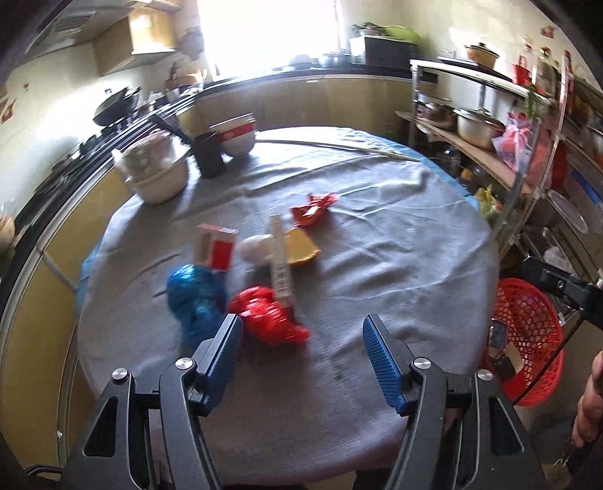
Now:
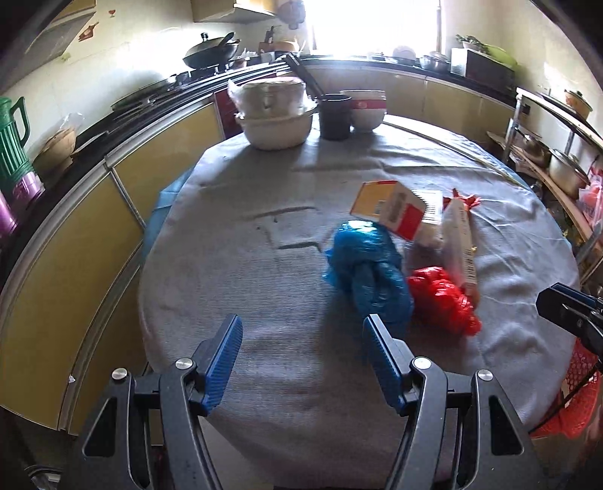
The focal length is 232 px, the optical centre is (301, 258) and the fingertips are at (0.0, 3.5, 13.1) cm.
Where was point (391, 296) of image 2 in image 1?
[196, 326]
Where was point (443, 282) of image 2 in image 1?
[252, 302]
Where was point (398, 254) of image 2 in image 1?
[215, 286]
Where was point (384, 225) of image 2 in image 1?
[199, 265]
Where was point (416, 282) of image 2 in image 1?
[232, 307]
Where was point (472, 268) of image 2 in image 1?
[283, 281]
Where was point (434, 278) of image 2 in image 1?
[246, 299]
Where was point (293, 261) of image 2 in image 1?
[162, 305]
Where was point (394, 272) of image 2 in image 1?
[201, 305]
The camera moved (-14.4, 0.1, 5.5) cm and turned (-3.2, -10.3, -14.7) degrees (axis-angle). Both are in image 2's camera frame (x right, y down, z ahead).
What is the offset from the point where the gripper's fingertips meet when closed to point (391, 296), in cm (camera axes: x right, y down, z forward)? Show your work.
In image 1: (196, 326)
Lens distortion: too large to triangulate
Depth ≈ 17.2 cm
Right of the camera ≈ 7.2 cm
Down from the camera ≈ 3.0 cm
Offset = (right, down, depth) - fingertips = (7.2, 3.0, 17.2) - (0.0, 3.5, 13.1) = (7.2, -0.5, 4.1) cm
Between the fingers? no
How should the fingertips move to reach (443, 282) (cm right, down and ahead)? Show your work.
In image 1: (252, 302)
Lens distortion: too large to triangulate
Depth ≈ 18.1 cm
Right of the camera ≈ 12.9 cm
Down from the camera ≈ 2.2 cm
Offset = (right, down, depth) - fingertips = (12.9, 2.2, 18.1) - (0.0, 3.5, 13.1) = (12.9, -1.3, 5.0) cm
Between the fingers? no
